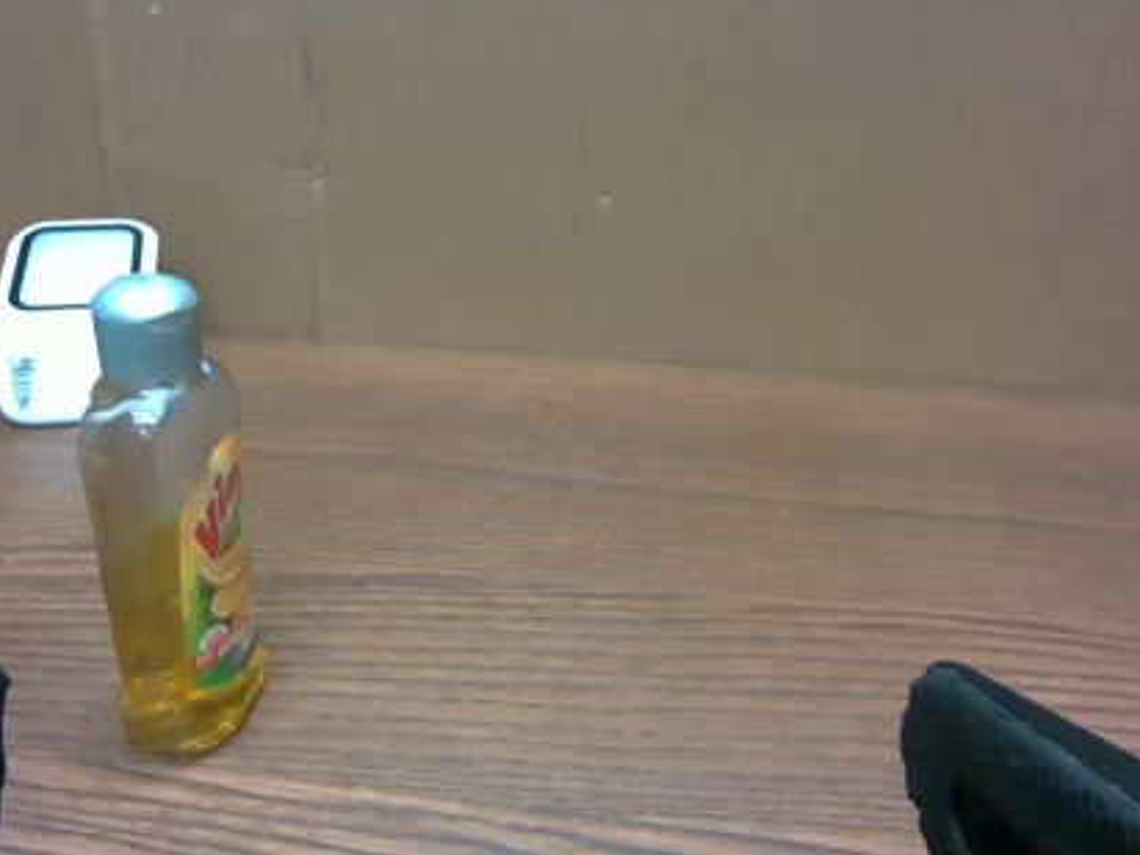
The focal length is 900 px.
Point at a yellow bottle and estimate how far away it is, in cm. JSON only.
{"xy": [161, 419], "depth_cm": 27.1}
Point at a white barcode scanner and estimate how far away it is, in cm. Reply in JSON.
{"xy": [70, 255], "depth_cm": 54.7}
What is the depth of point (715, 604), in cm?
39.8
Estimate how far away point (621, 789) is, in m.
0.31
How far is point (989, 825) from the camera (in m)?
0.08
